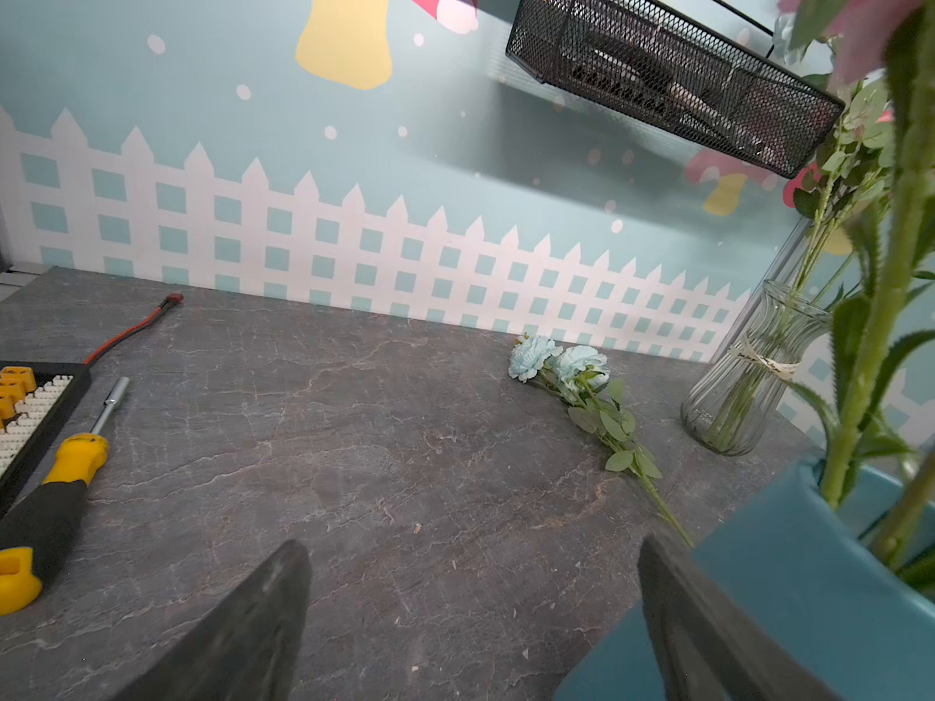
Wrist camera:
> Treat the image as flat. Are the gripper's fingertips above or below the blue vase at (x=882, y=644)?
Above
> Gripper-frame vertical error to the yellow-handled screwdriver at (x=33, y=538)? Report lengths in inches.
Down 3.9 inches
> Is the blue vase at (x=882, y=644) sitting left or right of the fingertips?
Right
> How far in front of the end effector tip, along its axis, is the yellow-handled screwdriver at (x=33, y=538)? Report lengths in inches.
Around 3.2 inches
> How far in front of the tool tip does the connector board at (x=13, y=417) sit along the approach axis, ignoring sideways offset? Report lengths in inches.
Around 6.4 inches
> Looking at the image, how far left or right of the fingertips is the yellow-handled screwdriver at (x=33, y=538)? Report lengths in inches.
Left 9.4 inches
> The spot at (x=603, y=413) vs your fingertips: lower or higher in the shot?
Higher
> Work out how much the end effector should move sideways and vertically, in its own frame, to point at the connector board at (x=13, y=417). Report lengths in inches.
Left 12.9 inches / down 3.3 inches
